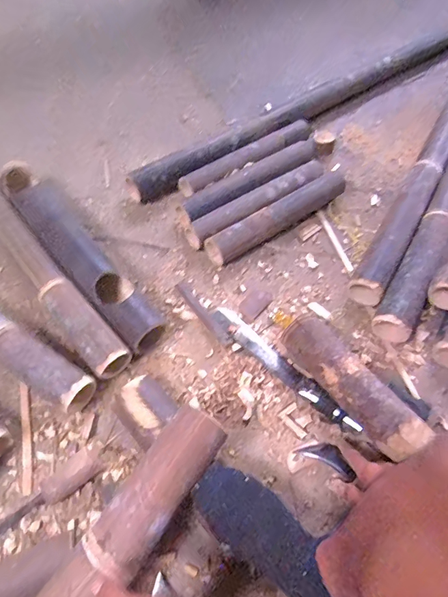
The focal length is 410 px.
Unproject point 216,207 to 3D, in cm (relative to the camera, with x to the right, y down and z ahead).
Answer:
(-1.7, -19.5, 87.7)

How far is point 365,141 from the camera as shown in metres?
1.09

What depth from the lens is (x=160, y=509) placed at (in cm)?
51.2

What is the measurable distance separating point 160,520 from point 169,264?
480 mm

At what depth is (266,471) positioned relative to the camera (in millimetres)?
638

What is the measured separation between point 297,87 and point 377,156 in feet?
1.01

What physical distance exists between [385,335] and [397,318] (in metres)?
0.05

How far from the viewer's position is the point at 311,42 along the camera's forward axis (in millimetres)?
1663

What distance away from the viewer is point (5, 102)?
1153mm

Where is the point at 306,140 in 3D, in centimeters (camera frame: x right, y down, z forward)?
(20.5, -39.1, 100.7)

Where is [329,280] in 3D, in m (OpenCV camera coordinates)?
(0.219, -0.037, 0.844)

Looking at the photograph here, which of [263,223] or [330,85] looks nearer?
[263,223]

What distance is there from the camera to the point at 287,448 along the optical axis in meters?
0.65

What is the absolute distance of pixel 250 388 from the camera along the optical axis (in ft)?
2.30

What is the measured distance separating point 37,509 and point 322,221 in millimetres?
767

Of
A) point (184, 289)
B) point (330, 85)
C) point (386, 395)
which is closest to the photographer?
point (386, 395)

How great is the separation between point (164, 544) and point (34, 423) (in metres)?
0.27

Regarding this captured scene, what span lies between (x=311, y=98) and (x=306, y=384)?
77.0 cm

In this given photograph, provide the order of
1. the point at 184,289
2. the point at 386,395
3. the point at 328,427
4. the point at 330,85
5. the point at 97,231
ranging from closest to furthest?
the point at 386,395
the point at 328,427
the point at 184,289
the point at 97,231
the point at 330,85

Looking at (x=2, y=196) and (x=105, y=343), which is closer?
(x=105, y=343)

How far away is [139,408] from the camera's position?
2.031 feet

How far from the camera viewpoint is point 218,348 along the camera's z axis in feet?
2.43
